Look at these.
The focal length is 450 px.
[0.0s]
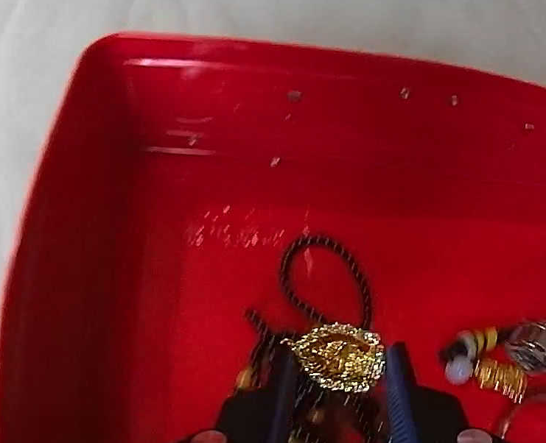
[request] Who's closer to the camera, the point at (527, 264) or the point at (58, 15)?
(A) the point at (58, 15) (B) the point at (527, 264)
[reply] B
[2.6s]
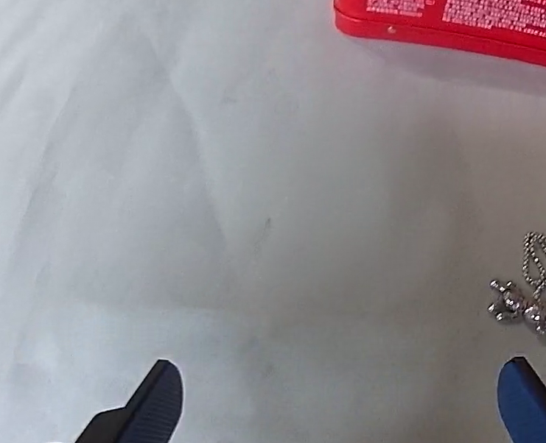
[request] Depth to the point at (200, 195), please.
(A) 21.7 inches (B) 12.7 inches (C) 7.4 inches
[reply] C
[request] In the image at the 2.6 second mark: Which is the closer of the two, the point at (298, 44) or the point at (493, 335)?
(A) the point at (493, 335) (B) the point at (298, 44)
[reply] A
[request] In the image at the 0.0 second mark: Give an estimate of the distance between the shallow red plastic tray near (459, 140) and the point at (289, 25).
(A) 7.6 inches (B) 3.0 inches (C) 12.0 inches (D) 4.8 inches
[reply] D
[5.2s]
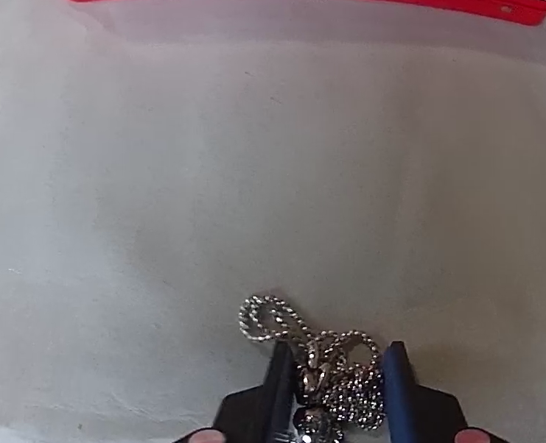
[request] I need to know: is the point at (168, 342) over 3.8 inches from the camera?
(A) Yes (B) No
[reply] A
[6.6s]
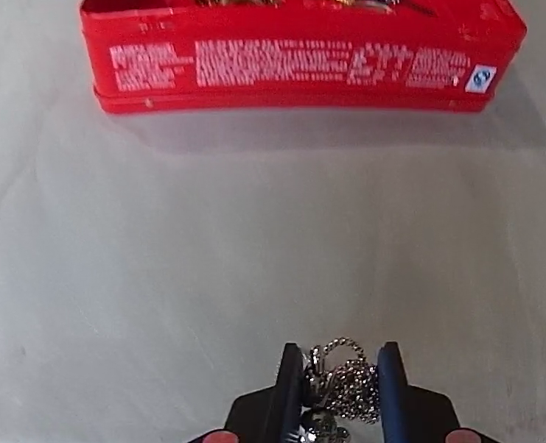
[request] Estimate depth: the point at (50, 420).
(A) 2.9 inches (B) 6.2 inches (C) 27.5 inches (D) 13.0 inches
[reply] B
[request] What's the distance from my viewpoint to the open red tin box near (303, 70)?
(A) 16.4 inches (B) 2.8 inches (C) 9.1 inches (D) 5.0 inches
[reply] C
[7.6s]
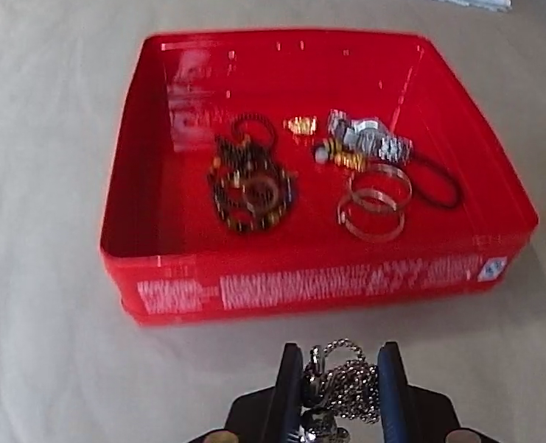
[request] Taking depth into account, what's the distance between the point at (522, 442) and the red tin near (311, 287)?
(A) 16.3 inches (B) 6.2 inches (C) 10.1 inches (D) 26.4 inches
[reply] B
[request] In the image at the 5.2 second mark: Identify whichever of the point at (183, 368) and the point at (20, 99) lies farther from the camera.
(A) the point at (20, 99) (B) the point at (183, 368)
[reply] A
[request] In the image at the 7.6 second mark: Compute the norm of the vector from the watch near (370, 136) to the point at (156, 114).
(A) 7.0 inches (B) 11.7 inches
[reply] A
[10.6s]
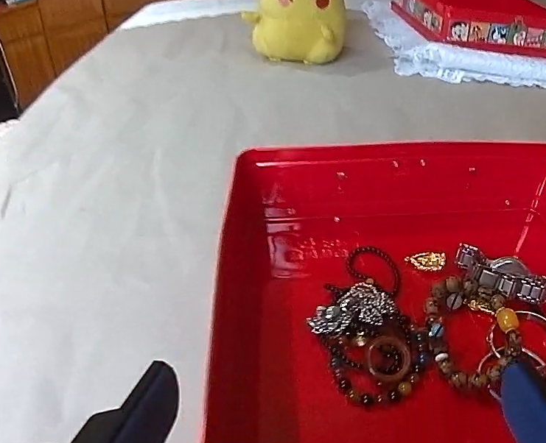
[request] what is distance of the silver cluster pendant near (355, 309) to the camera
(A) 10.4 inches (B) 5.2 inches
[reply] A
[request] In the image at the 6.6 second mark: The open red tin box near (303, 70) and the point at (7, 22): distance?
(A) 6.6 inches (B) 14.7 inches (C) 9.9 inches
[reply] C
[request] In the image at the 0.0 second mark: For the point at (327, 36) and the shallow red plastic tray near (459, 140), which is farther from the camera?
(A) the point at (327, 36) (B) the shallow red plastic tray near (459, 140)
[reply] A
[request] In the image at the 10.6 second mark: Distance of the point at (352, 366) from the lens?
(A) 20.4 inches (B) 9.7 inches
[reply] B
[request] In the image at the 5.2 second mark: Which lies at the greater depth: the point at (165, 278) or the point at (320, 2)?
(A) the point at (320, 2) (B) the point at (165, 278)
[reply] A
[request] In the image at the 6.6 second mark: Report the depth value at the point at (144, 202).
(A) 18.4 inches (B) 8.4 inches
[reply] B
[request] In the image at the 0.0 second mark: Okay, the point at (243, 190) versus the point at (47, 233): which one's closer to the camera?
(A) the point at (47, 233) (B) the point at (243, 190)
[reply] A
